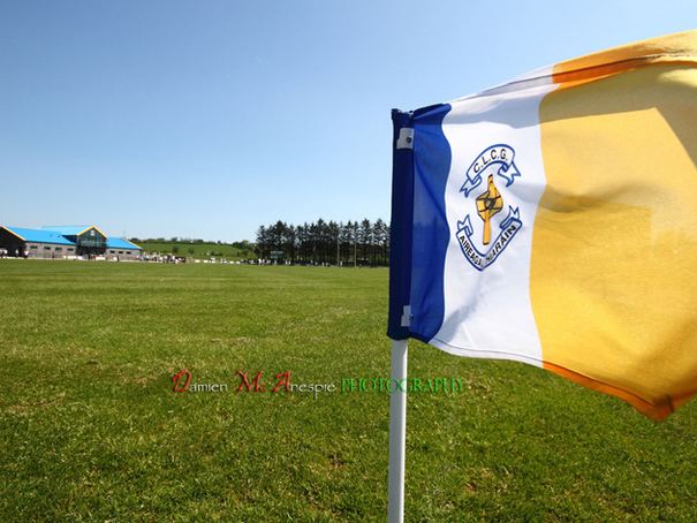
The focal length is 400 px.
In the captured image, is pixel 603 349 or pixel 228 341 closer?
pixel 603 349

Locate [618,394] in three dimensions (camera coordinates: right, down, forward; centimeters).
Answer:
(94, 47, 147)

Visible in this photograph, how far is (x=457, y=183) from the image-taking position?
2.01 metres

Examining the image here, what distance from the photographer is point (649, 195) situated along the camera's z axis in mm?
1417

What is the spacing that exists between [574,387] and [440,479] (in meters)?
3.95

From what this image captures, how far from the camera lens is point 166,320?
11097mm

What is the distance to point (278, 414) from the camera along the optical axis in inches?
195

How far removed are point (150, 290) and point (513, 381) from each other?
18.2 metres

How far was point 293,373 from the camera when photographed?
259 inches

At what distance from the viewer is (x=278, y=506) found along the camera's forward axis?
319cm

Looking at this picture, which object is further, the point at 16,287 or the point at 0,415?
the point at 16,287

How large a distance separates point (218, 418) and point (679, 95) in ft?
16.2

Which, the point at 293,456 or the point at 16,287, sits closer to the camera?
the point at 293,456

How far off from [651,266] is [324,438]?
147 inches

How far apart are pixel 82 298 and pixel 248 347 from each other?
36.5ft

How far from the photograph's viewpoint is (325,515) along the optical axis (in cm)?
312

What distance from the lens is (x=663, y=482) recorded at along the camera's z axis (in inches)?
150

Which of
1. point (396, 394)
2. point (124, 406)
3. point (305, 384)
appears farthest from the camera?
point (305, 384)

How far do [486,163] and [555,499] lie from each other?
3089 mm

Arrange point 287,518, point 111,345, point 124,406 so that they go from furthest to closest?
point 111,345, point 124,406, point 287,518

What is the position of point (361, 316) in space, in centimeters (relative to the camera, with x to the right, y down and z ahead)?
(39, 186, 1362)

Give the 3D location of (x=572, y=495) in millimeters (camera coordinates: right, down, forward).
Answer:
(1877, 1985, 3523)

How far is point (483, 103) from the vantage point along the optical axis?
6.22ft
